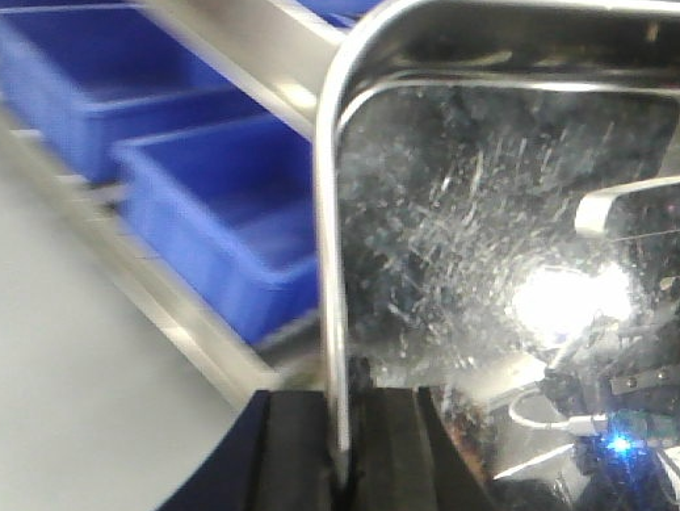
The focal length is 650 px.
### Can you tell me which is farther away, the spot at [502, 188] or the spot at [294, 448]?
spot at [502, 188]

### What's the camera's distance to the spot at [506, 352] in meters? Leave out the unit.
0.170

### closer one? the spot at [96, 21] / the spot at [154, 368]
spot at [154, 368]

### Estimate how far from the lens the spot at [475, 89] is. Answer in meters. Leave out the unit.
0.170

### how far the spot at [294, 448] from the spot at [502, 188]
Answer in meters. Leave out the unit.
0.093

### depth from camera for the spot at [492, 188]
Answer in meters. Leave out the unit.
0.164

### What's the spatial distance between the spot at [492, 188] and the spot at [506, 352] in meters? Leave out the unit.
0.043

